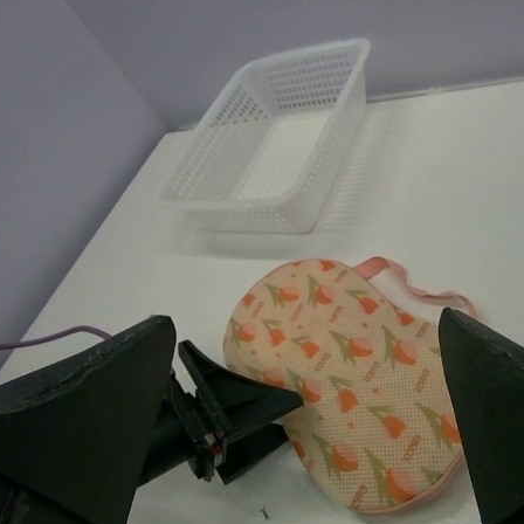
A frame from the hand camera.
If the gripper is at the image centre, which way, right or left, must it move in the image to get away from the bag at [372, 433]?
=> Left
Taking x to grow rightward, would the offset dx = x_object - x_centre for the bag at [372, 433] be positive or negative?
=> Positive
